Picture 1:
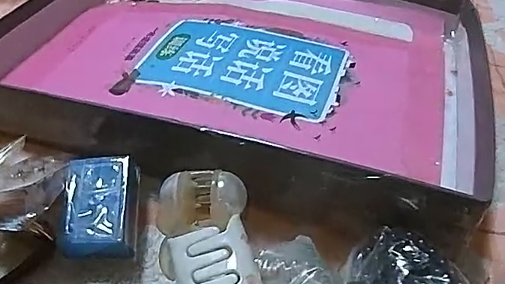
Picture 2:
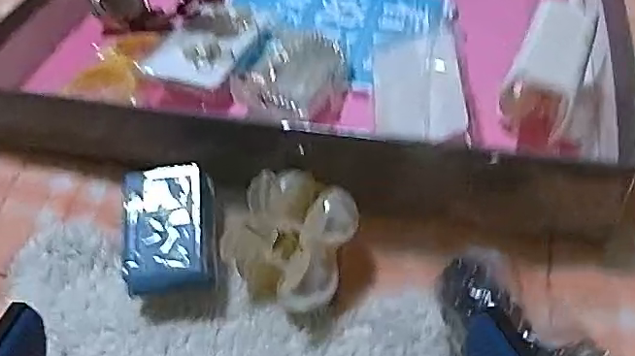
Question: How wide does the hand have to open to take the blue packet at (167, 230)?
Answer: 1.3in

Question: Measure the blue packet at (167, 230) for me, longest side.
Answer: 1.8in

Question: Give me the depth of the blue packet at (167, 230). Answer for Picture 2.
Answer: 7.9in

